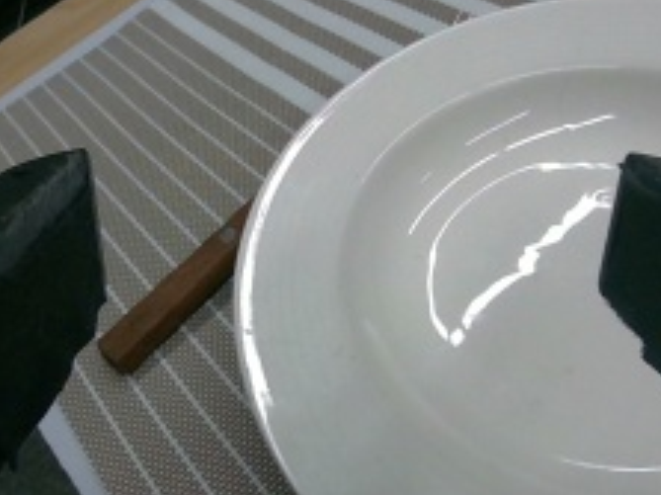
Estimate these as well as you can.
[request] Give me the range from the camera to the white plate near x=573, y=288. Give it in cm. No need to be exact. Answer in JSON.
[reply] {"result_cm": 20}
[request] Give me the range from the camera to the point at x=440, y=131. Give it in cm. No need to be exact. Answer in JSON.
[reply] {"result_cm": 23}
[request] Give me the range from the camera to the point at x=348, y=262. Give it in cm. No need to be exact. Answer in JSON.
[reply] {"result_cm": 20}
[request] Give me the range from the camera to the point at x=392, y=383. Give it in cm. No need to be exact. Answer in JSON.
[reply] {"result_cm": 19}
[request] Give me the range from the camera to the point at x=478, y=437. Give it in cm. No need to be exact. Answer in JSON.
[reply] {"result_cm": 18}
